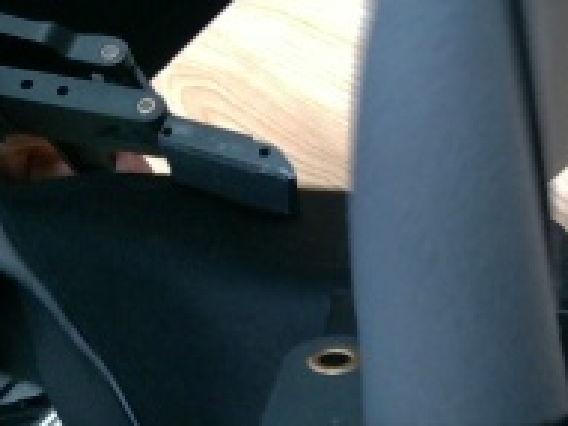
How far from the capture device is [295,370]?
0.254ft

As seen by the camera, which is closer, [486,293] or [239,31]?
[486,293]

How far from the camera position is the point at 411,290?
0.061 metres

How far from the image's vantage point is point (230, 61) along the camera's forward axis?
418 millimetres

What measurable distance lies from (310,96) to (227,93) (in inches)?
2.79

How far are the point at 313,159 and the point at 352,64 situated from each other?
62 millimetres

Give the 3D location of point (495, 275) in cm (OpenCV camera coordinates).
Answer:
(2.0, 0.6, 5.9)

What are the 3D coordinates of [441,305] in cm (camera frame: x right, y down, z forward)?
(1.5, 0.9, 6.0)

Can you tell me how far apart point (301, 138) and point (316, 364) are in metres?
0.253

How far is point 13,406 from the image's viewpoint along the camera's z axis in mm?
1230

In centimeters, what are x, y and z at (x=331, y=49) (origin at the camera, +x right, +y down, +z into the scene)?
(2.7, -8.9, 35.7)

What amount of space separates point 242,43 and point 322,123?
12.3 cm

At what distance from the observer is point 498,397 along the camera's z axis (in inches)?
2.27

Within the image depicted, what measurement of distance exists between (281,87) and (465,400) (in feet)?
1.045

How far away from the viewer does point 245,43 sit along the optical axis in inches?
16.45

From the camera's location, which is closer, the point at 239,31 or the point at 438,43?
the point at 438,43

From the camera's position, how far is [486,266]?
0.193 ft

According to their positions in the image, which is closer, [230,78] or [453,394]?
[453,394]

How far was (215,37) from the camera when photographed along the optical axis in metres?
0.447

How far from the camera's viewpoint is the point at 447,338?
59mm
